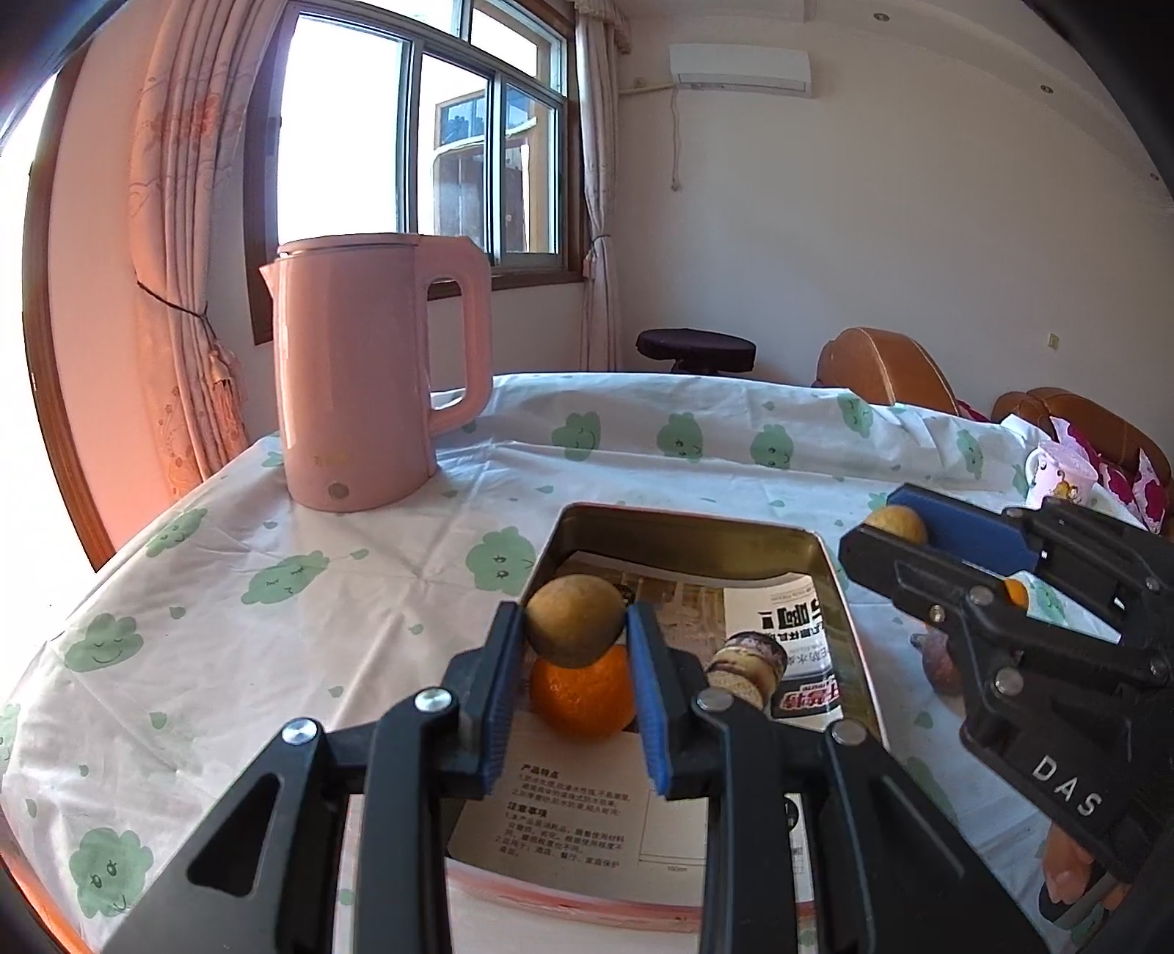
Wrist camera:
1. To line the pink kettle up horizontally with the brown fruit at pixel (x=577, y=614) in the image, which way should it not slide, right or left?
left
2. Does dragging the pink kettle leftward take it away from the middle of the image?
yes
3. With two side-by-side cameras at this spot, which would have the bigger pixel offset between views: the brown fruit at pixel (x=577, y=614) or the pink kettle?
the brown fruit
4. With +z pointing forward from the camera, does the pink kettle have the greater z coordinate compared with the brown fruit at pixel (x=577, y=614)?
yes
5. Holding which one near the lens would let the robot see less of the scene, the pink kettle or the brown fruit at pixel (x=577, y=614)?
the pink kettle
